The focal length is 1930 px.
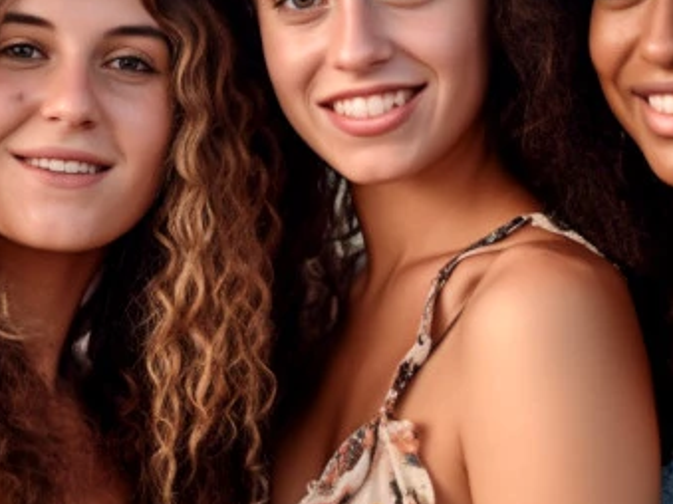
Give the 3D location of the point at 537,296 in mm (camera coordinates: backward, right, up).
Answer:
(-2710, 279, -62)

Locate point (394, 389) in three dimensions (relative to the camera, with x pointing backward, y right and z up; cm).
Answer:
(-287, 8, -20)

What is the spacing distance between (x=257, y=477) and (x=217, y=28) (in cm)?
73

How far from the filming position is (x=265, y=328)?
318 centimetres

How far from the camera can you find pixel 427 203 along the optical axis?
10.5 ft

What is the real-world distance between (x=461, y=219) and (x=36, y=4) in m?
0.76

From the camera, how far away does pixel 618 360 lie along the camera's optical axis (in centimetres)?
268

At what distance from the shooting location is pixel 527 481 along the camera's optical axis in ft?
8.62

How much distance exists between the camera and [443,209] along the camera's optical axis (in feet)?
10.4

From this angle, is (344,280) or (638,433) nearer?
(638,433)

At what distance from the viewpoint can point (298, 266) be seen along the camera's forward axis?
342 cm

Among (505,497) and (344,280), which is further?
(344,280)

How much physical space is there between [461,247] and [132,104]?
0.58m

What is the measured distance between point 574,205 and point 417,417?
411 mm

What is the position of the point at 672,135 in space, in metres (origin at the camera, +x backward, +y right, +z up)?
(-2.67, 0.46, 0.16)

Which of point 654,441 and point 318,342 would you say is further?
point 318,342

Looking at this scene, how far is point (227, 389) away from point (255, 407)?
2.2 inches

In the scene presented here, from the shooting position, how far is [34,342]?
3.18m

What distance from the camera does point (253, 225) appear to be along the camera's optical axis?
3196 mm

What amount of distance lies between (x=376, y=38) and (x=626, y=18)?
1.41 feet

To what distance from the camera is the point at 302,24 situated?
10.1 ft
